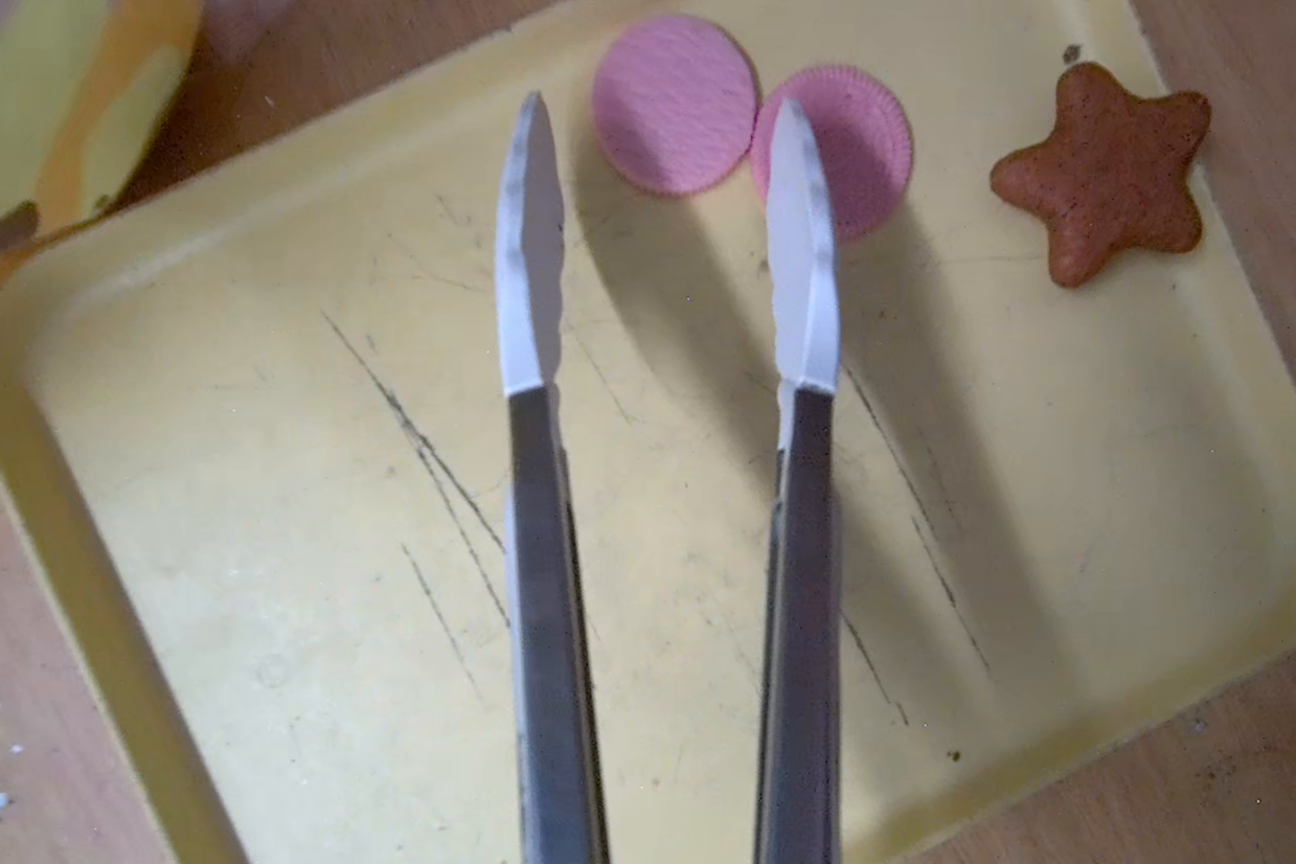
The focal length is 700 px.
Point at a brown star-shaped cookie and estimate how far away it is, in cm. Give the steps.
Position in the image: (1097, 178)
Edge pixels: (993, 168), (1185, 183)
Size in pixels = sqrt((1185 - 993)^2 + (183 - 168)^2) = 193 px
Actual size: about 4.7 cm
Distance = focal length * actual size / size in pixels = 700 * 4.7 / 193 = 17.0 cm
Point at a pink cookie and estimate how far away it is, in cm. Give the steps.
Position in the image: (672, 86)
Edge pixels: (592, 89), (752, 120)
Size in pixels = sqrt((752 - 592)^2 + (120 - 89)^2) = 163 px
Actual size: about 4.3 cm
Distance = focal length * actual size / size in pixels = 700 * 4.3 / 163 = 18.5 cm
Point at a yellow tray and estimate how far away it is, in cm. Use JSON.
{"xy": [240, 387], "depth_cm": 18.3}
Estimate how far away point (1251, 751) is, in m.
0.195
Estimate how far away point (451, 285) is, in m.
0.185
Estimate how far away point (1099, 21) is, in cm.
19.0
